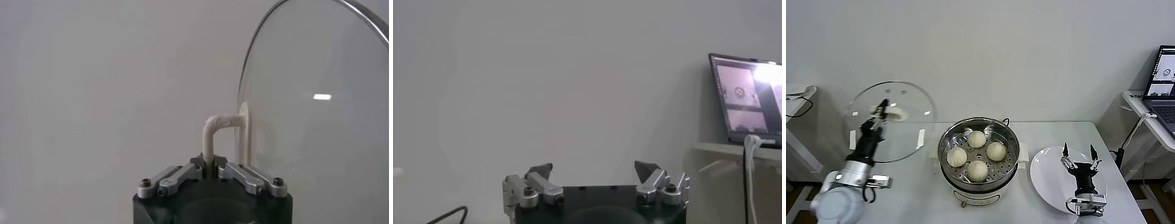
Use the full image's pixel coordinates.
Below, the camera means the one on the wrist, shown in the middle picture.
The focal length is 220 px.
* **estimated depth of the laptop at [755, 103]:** 24.2 inches.
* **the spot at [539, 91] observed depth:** 21.7 inches.
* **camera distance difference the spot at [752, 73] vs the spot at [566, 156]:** 3.6 inches.
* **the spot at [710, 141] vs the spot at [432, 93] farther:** The spot at [710, 141].
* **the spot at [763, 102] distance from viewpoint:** 24.5 inches.
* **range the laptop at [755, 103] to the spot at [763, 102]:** 1.3 inches.
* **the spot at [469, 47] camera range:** 20.6 inches.
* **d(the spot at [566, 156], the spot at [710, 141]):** 16.6 inches.
